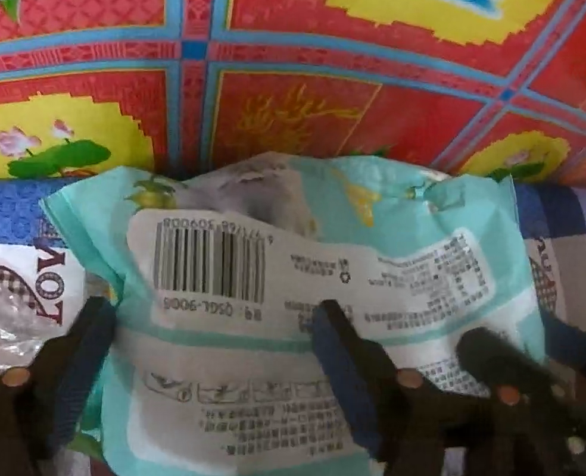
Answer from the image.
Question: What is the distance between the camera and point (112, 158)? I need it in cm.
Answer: 14.3 cm.

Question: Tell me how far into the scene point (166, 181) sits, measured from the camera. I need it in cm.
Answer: It's 11.8 cm away.

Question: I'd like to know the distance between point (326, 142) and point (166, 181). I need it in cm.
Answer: Best guess: 7.7 cm.

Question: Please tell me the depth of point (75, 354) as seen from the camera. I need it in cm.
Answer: Roughly 7.5 cm from the viewpoint.

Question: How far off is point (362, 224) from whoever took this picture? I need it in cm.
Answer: Maybe 15.5 cm.

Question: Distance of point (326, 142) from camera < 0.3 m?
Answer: yep

